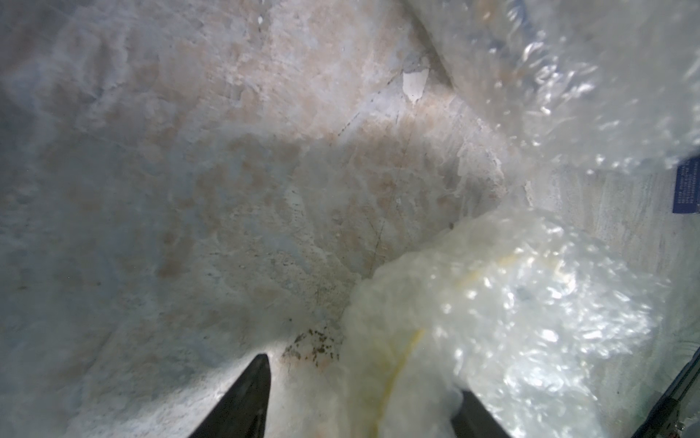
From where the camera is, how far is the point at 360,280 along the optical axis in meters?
0.129

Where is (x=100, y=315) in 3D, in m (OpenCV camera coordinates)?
(-0.088, 0.032, 0.087)

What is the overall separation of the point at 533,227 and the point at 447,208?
0.053m

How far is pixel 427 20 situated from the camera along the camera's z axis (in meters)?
0.109

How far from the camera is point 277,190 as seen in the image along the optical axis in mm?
109

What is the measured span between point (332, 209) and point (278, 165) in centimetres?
3.1

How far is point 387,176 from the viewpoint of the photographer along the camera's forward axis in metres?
0.131

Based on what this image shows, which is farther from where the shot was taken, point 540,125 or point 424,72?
point 424,72

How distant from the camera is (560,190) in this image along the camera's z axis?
202mm

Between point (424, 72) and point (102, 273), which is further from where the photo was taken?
point (424, 72)

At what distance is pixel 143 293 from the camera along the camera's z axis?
0.301 ft

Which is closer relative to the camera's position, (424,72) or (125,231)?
(125,231)

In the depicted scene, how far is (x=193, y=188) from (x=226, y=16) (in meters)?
0.064

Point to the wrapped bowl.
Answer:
[492,322]

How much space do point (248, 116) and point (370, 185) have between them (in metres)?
0.063

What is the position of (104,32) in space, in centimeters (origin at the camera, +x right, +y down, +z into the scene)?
(-8.1, -5.9, 8.2)

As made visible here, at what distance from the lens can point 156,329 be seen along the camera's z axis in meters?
0.094

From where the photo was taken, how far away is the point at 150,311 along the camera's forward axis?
0.306 ft
